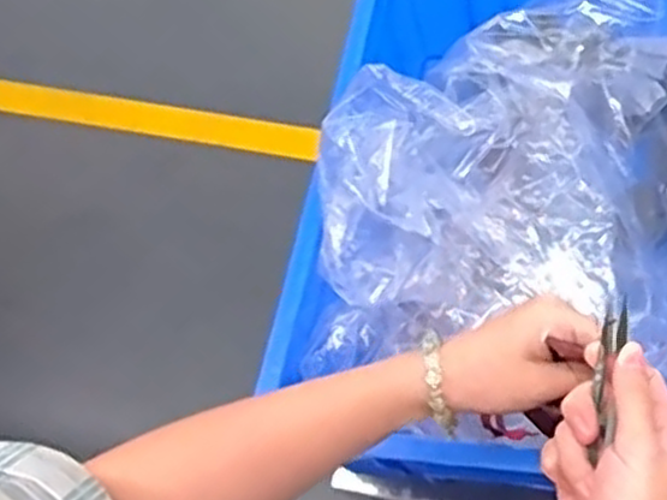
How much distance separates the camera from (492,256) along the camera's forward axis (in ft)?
2.495

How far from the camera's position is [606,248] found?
76.9 cm

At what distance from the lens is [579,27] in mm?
839

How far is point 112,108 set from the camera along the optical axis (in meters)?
1.755

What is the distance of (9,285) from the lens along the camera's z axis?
68.22 inches

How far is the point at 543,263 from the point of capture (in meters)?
0.773

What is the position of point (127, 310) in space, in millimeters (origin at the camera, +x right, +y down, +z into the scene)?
(-354, 107, 1708)

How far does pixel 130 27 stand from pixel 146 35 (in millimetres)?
44

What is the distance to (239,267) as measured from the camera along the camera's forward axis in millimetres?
1694

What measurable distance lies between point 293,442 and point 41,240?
4.420ft

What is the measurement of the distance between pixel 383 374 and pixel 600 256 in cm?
36.3

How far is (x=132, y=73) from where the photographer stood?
7.230 feet

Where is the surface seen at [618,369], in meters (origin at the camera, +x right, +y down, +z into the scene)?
(0.139, 0.059, 0.397)

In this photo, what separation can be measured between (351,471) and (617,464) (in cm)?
50.8

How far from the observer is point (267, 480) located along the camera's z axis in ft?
1.599

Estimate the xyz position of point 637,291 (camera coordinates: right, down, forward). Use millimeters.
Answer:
(299, 43, 792)
